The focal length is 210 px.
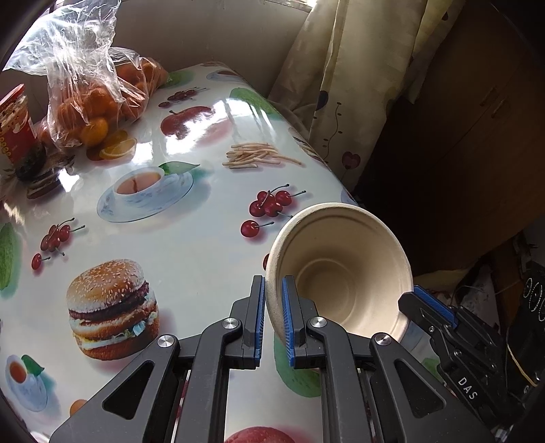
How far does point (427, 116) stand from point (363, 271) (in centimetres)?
74.6

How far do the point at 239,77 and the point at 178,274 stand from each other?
393 millimetres

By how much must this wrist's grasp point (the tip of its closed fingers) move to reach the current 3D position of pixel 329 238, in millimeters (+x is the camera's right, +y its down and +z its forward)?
(50, -26, 45)

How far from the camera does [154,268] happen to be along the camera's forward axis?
0.158m

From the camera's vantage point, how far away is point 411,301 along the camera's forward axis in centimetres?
13.0

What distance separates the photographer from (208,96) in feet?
0.927

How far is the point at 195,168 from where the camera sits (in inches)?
8.48

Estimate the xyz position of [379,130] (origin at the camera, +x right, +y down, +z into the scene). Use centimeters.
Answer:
(22.5, -20.5, 35.8)

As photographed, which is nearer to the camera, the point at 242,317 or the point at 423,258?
the point at 242,317

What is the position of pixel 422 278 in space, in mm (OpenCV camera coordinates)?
(646, 214, 707)

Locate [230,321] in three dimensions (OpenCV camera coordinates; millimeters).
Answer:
(-17, 39, 81)

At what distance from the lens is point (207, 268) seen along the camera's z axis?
17.2 cm

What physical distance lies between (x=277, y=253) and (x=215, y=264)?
70 mm

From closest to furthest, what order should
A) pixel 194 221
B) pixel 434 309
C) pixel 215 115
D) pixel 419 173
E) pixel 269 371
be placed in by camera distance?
pixel 434 309 < pixel 269 371 < pixel 194 221 < pixel 215 115 < pixel 419 173

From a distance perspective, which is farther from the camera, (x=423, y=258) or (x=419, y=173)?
(x=423, y=258)

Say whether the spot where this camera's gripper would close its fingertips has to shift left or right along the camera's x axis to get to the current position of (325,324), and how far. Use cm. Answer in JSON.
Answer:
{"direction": "right", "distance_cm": 2.3}

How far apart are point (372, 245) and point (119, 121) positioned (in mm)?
331

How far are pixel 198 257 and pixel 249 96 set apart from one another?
0.907ft

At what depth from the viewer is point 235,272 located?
178 millimetres

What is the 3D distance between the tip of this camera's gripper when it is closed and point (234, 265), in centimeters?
5.9

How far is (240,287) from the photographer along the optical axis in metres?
0.173

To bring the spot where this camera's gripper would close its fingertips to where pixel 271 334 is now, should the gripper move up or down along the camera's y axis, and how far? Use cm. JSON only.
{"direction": "down", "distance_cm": 5.4}

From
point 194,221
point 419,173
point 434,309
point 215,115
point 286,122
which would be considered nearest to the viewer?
point 434,309

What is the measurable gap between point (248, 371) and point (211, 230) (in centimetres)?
13.0

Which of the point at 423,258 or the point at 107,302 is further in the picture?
the point at 423,258

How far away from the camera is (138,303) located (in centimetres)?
13.9

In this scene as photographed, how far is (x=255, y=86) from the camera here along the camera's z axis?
20.06 inches
